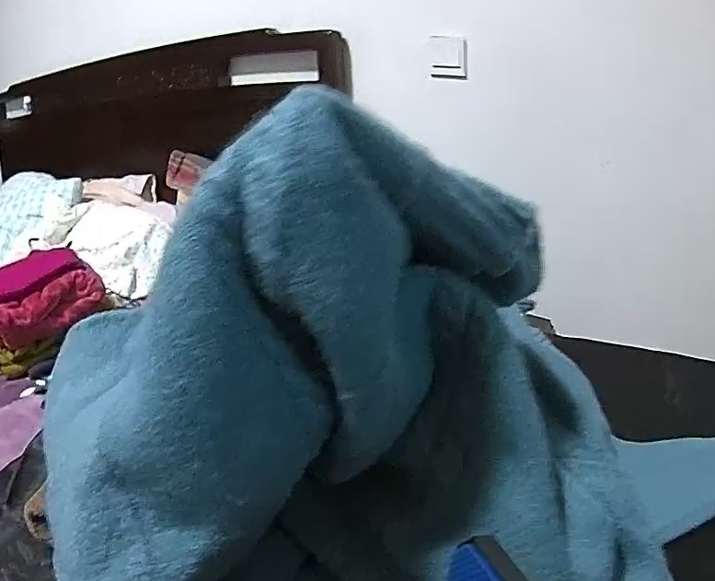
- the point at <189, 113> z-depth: 153 centimetres
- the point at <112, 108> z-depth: 168 centimetres
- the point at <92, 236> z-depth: 136 centimetres
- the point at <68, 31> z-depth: 173 centimetres
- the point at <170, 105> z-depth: 155 centimetres
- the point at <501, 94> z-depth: 111 centimetres
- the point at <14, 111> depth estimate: 201 centimetres
